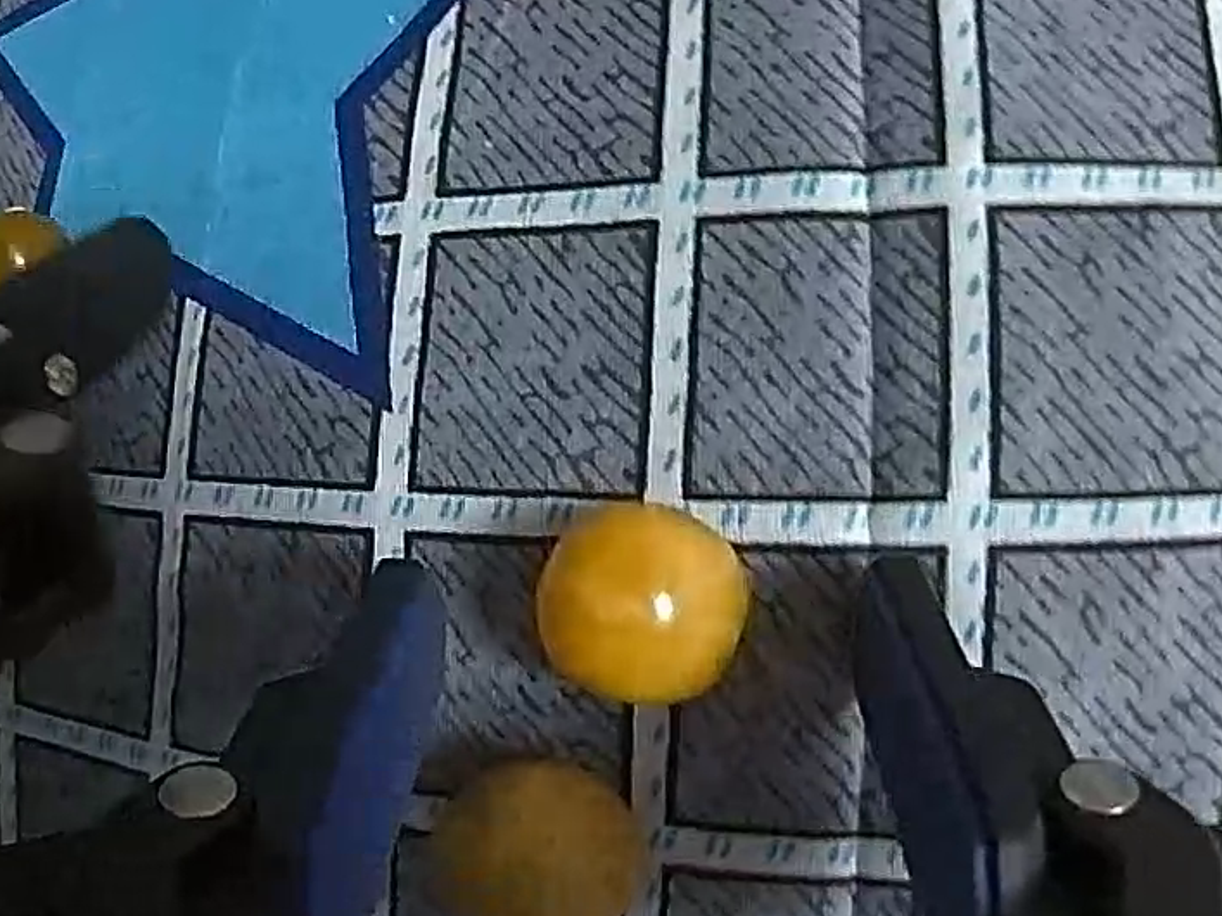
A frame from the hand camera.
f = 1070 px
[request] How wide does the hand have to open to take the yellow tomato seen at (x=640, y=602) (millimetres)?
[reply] 25 mm
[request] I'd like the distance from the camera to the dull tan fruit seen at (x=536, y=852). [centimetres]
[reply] 11.1 cm
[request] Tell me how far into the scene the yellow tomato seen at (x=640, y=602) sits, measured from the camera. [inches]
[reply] 4.5 in
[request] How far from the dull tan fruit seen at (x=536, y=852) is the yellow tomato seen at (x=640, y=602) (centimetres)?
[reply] 3.2 cm
